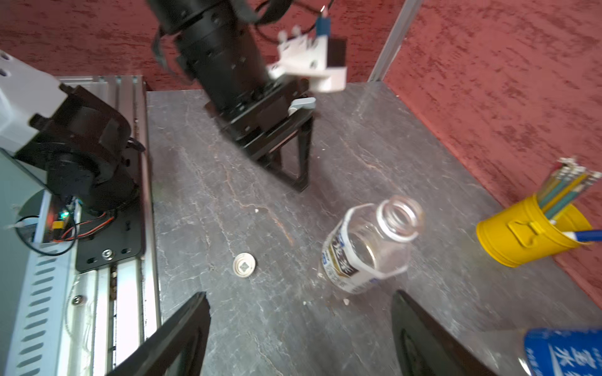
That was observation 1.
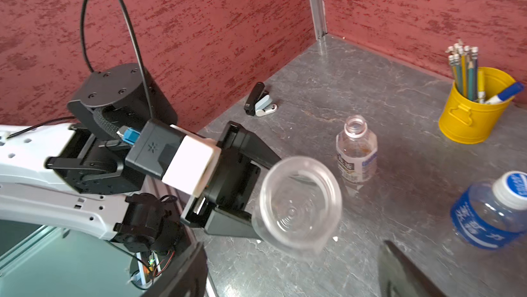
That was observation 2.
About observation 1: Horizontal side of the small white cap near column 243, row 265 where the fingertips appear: right
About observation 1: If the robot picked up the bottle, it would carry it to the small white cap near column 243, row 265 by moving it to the left in the frame.
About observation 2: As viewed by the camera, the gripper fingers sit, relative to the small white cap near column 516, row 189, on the left.
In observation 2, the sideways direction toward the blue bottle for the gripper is right.
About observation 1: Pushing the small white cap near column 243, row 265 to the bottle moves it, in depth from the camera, closer
